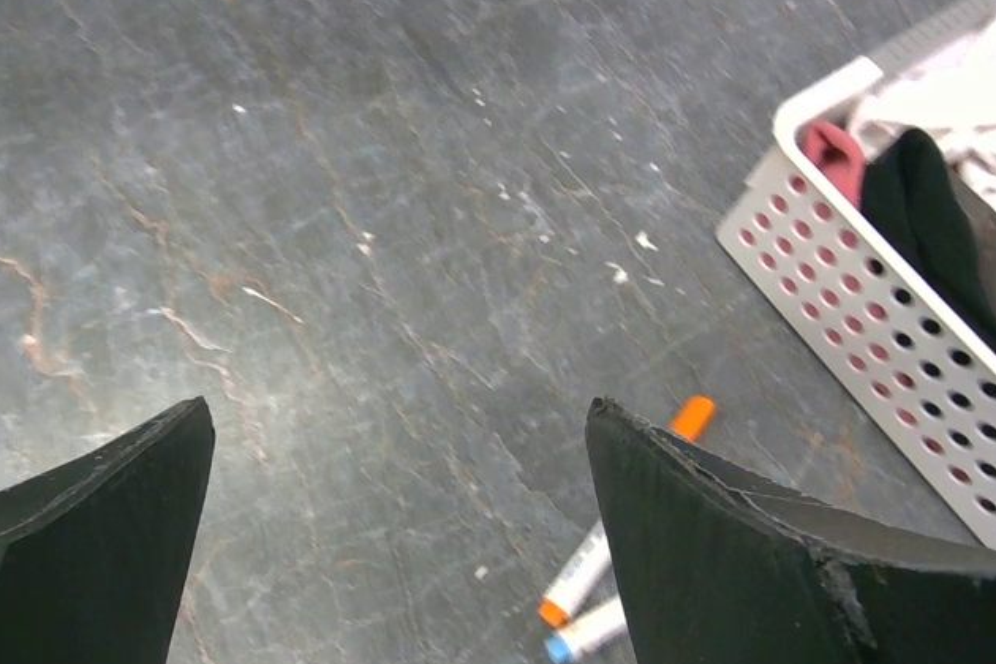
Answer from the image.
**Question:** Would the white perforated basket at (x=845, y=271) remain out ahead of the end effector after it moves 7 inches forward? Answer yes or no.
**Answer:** no

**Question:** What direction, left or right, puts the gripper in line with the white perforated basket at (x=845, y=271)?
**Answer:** right

